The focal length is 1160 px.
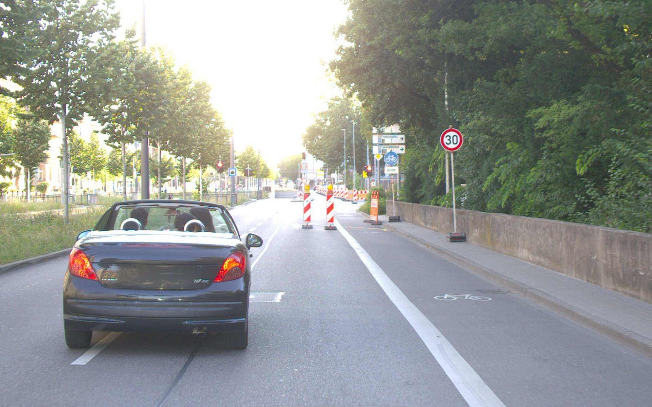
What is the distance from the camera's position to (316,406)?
8.21 meters

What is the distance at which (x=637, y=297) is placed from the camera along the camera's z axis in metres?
14.7

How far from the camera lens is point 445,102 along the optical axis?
42275 mm

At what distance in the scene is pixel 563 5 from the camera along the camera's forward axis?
75.1ft

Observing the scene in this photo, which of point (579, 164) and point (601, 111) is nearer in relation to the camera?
point (601, 111)

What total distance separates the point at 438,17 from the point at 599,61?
9.67 metres

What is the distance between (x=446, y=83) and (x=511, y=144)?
1137 centimetres

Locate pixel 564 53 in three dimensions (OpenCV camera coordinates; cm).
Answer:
(527, -317, 2547)

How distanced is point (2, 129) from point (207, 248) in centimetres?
6326

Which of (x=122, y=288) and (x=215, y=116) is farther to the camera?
(x=215, y=116)

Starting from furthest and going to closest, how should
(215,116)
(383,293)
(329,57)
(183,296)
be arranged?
(215,116)
(329,57)
(383,293)
(183,296)

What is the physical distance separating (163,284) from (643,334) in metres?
4.89

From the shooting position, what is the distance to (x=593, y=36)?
2291cm

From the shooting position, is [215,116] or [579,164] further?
[215,116]

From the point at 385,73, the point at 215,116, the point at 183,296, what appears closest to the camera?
the point at 183,296

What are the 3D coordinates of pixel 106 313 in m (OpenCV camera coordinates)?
(-1.82, 0.95, 9.72)

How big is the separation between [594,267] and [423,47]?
1829cm

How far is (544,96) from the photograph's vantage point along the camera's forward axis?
25.7m

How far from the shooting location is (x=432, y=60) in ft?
137

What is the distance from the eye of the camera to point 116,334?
970 centimetres

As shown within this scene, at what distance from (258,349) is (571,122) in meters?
13.3

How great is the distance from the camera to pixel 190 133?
5087 centimetres

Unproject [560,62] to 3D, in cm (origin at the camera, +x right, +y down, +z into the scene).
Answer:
(514, -296, 2526)
